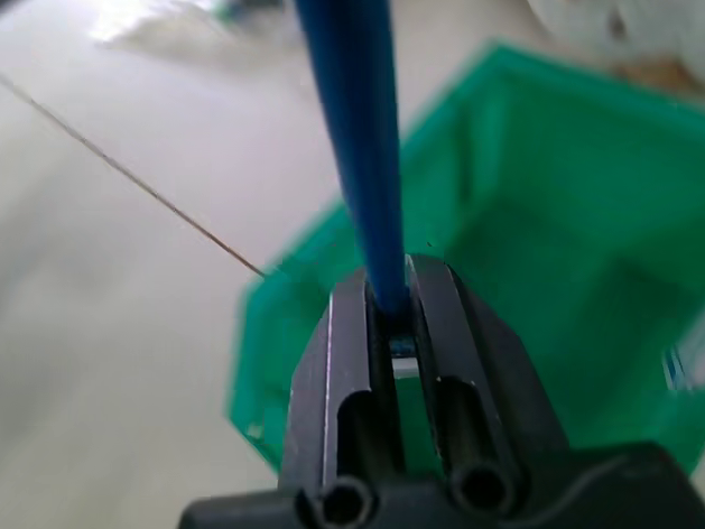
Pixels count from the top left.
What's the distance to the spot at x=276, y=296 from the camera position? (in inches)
7.1 inches

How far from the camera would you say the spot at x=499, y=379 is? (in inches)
2.5 inches

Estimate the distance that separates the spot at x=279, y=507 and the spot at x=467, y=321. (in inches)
1.5 inches

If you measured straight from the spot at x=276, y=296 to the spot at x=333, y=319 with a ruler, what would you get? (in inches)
4.2 inches

